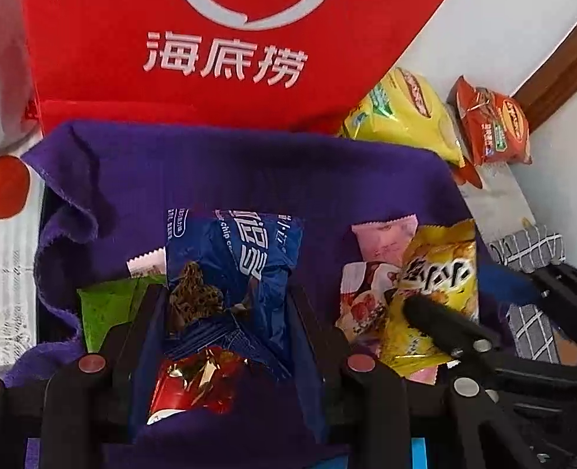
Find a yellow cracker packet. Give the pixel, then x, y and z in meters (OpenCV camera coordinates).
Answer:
[443, 265], at (0.080, 0.017, 0.174)

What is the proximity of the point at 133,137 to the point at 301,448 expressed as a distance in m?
0.206

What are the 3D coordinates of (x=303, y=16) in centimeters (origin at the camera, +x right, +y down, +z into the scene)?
(1.2, -11.5, 16.9)

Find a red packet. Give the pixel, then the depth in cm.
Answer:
[196, 383], 13.9 cm

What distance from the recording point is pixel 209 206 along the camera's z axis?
0.234 metres

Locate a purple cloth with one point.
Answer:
[126,177]

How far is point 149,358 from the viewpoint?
0.088 m

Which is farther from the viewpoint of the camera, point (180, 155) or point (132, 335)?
point (180, 155)

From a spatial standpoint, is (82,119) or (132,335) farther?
(82,119)

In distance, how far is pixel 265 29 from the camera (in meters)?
0.172

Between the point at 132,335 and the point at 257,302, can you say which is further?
the point at 257,302

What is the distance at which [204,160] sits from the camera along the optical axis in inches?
9.24

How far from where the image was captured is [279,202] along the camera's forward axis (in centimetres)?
25.8

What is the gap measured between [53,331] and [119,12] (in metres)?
0.158

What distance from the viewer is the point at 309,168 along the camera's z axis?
0.276 metres

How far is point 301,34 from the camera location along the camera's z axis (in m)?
0.181

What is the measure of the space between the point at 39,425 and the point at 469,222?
20.1 cm

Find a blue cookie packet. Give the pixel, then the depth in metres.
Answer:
(237, 259), 0.119 metres

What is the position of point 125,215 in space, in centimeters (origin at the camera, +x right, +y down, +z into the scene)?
(-10.0, -1.1, 20.7)

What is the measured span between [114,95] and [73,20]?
59 millimetres

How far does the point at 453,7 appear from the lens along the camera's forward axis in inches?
12.39
